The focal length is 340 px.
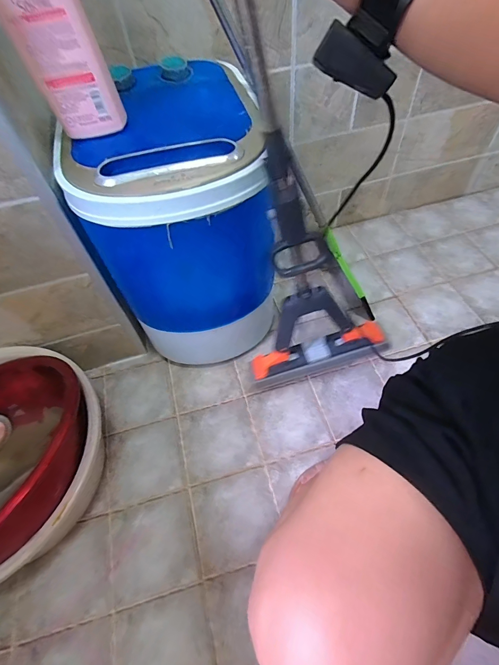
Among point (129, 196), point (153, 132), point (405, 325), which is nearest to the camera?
point (129, 196)

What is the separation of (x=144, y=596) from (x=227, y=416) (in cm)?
32.8

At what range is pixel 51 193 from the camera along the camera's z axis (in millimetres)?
483

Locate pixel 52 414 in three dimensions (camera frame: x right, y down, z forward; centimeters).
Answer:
(-39.5, 16.4, 68.4)

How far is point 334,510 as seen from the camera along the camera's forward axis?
293mm

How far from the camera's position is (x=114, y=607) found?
1.788ft

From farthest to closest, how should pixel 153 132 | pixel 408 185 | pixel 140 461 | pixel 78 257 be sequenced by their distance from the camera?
pixel 408 185, pixel 140 461, pixel 78 257, pixel 153 132

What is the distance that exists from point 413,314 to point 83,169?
75.9cm

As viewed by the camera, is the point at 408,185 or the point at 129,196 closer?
the point at 129,196

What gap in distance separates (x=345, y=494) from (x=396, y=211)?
992 mm

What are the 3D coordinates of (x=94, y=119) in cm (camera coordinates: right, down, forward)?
(-21.0, -28.8, 46.0)

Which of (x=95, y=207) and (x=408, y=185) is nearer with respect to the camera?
(x=95, y=207)

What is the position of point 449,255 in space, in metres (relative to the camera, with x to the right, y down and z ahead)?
(0.558, -0.214, 0.950)

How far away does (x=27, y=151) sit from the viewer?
444mm

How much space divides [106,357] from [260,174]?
56.7cm

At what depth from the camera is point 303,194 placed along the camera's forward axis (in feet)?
2.368

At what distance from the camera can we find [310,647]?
0.757 feet

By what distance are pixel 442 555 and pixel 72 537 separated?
603 millimetres

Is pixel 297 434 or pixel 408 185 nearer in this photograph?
pixel 297 434

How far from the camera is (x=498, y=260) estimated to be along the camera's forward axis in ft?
3.025

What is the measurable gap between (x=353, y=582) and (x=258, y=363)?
47.3cm

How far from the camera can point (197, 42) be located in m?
0.614

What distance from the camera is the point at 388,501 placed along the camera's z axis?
0.287 metres
